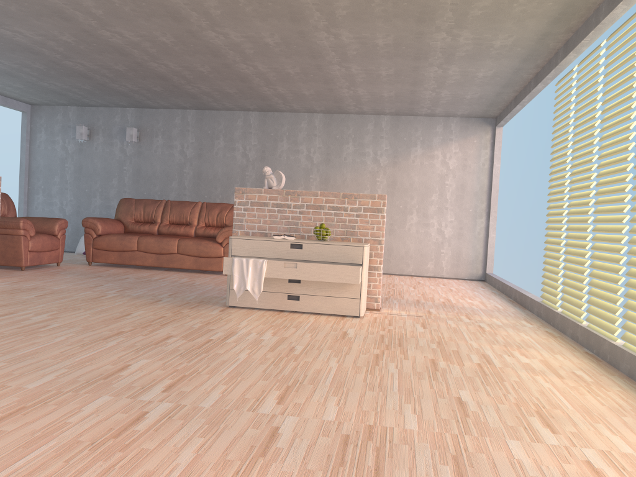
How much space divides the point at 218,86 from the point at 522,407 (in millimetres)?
5902

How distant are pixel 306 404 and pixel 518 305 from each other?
164 inches

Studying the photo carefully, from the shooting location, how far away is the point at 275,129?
8.80m

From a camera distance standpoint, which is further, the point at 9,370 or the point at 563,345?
the point at 563,345

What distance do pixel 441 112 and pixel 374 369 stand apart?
5.88m

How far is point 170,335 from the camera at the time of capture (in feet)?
11.7

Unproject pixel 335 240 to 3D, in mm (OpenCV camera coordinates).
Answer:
(161, 14, 5024)

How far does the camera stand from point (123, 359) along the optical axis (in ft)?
9.55

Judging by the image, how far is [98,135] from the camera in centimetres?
924

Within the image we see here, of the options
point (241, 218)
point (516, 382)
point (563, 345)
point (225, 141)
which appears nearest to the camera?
point (516, 382)

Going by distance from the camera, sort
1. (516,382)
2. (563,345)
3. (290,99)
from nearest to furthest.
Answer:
(516,382) < (563,345) < (290,99)

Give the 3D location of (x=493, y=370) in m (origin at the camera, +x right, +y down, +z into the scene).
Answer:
(1.00, 0.75, 3.12)

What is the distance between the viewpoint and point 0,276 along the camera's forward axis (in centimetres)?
587

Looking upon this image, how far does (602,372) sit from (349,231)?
2.40 m

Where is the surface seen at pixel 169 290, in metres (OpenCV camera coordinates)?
(-1.49, 0.53, 5.52)

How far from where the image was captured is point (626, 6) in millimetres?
3671

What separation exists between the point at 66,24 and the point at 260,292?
312 centimetres

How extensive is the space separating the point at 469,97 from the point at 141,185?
211 inches

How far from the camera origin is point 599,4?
13.1ft

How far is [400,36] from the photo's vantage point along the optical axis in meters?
4.93

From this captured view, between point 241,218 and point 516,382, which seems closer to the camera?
point 516,382

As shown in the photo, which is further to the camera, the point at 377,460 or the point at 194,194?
the point at 194,194

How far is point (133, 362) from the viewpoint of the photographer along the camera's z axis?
2.87 m
